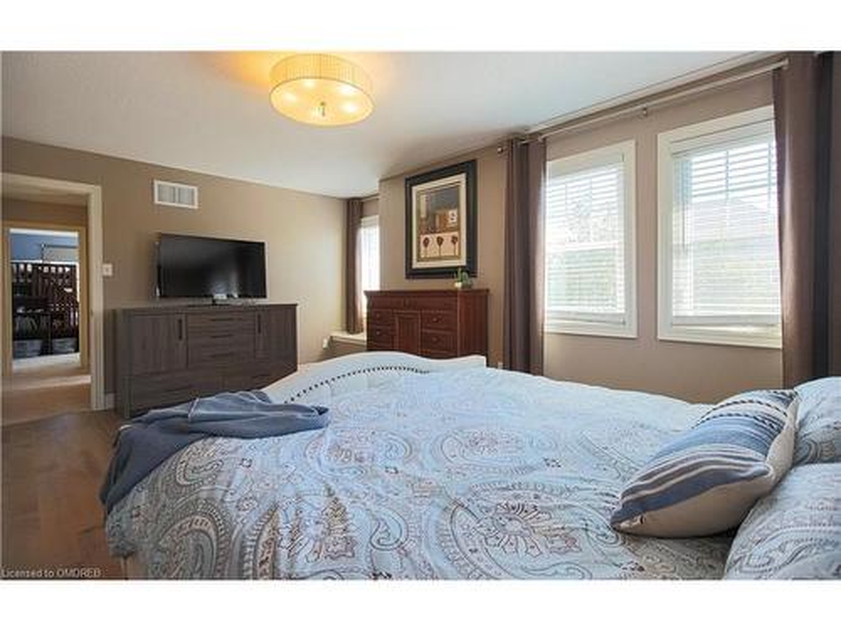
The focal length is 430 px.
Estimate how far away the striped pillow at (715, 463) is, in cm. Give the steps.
Endpoints: (643, 536), (791, 389)
True size: about 35.8 cm
Size in the image = sqrt((791 - 643)^2 + (536 - 389)^2) = 209 px
Distance = focal length * true size / size in the image = 430 * 35.8 / 209 = 73.7 cm
